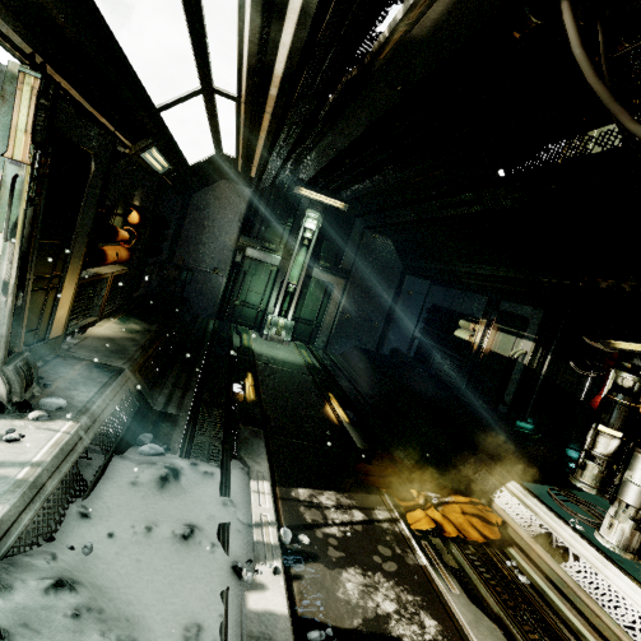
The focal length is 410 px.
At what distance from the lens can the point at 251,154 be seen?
296 inches

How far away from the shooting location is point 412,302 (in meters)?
13.5

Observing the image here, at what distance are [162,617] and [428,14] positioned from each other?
4.84 m

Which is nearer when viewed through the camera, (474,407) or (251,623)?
(251,623)

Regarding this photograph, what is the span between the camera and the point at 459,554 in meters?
4.36

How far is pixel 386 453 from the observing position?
20.1 ft

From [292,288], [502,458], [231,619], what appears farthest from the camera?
[292,288]

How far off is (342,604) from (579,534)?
3.18m

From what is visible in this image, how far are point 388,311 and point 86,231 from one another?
10.1 meters

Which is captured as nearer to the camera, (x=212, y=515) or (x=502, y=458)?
(x=212, y=515)

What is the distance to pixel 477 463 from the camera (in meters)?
6.40

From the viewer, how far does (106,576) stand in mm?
2670

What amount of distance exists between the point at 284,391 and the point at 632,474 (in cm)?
525

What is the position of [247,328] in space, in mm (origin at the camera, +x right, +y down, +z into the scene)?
(-2236, 214, 12539)

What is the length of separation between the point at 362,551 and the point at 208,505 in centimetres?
151

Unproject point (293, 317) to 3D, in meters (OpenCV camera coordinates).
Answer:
(-0.84, -0.10, 12.77)

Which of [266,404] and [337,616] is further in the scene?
[266,404]

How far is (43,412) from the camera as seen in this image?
11.6ft

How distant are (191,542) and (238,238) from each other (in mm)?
9819

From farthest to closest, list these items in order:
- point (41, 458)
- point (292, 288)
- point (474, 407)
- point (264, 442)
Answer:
point (292, 288) → point (474, 407) → point (264, 442) → point (41, 458)

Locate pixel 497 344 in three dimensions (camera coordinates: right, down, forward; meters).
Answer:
(4.16, 0.55, 9.63)

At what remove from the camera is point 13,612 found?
78.4 inches

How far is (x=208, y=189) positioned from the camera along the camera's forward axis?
11590mm
